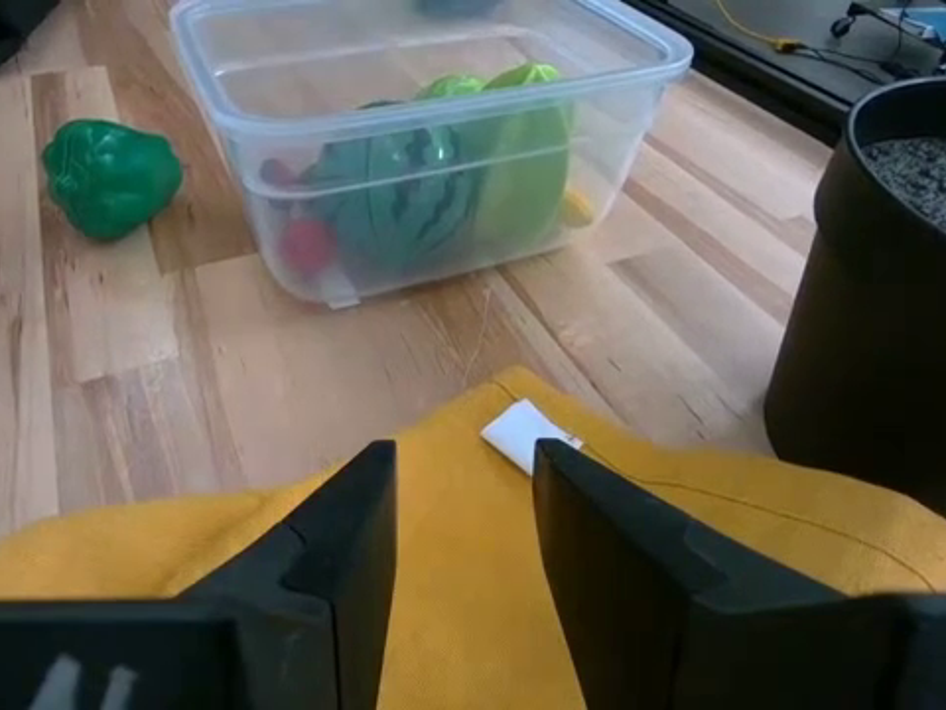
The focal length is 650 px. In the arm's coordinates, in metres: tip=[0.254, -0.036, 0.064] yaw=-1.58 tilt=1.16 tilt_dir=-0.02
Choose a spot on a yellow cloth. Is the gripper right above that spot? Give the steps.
Yellow cloth: at (475, 647)
Going straight down, the gripper lands at: (447, 646)
Offset right in the image: about 0.007 m
Offset up in the image: about 0.000 m
Image right, in the arm's axes = (cos(yaw), sin(yaw)) = (cos(-1.58), sin(-1.58)) = (-0.009, -1.000)
Image up, in the arm's axes = (-sin(yaw), cos(yaw)) = (1.000, -0.009)
Move = offset right * image right + offset up * image up = 0.007 * (-0.009, -1.000) + 0.000 * (1.000, -0.009) = (0.000, -0.007) m
Target = tip + move = (0.254, -0.036) + (0.000, -0.007) = (0.254, -0.043) m
Length of the move = sqrt(0.000^2 + (-0.007)^2) = 0.007 m
Lined up (within 0.02 m)? 0.007 < 0.02, so yes
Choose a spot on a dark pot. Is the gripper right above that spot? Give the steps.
Dark pot: at (897, 407)
Going straight down, the gripper lands at: (447, 646)
Offset right in the image: about 0.111 m
Offset up in the image: about 0.040 m
Image right, in the arm's axes = (cos(yaw), sin(yaw)) = (cos(-1.58), sin(-1.58)) = (-0.009, -1.000)
Image up, in the arm's axes = (-sin(yaw), cos(yaw)) = (1.000, -0.009)
Move = offset right * image right + offset up * image up = 0.111 * (-0.009, -1.000) + 0.040 * (1.000, -0.009) = (0.039, -0.111) m
Target = tip + move = (0.254, -0.036) + (0.039, -0.111) = (0.293, -0.147) m
Length of the move = sqrt(0.039^2 + (-0.111)^2) = 0.118 m
Lined up (within 0.02 m)? 0.118 >= 0.02, so no
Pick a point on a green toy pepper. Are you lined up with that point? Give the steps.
Green toy pepper: at (113, 166)
Going straight down, the gripper lands at: (447, 646)
Offset right in the image: about -0.127 m
Offset up in the image: about 0.172 m
Image right, in the arm's axes = (cos(yaw), sin(yaw)) = (cos(-1.58), sin(-1.58)) = (-0.009, -1.000)
Image up, in the arm's axes = (-sin(yaw), cos(yaw)) = (1.000, -0.009)
Move = offset right * image right + offset up * image up = -0.127 * (-0.009, -1.000) + 0.172 * (1.000, -0.009) = (0.173, 0.125) m
Target = tip + move = (0.254, -0.036) + (0.173, 0.125) = (0.427, 0.089) m
Length of the move = sqrt(0.173^2 + 0.125^2) = 0.213 m
Lined up (within 0.02 m)? 0.213 >= 0.02, so no
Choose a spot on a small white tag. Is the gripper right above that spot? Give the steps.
Small white tag: at (521, 426)
Going straight down, the gripper lands at: (447, 646)
Offset right in the image: about 0.023 m
Offset up in the image: about 0.060 m
Image right, in the arm's axes = (cos(yaw), sin(yaw)) = (cos(-1.58), sin(-1.58)) = (-0.009, -1.000)
Image up, in the arm's axes = (-sin(yaw), cos(yaw)) = (1.000, -0.009)
Move = offset right * image right + offset up * image up = 0.023 * (-0.009, -1.000) + 0.060 * (1.000, -0.009) = (0.060, -0.024) m
Target = tip + move = (0.254, -0.036) + (0.060, -0.024) = (0.314, -0.060) m
Length of the move = sqrt(0.060^2 + (-0.024)^2) = 0.065 m
Lined up (within 0.02 m)? 0.065 >= 0.02, so no
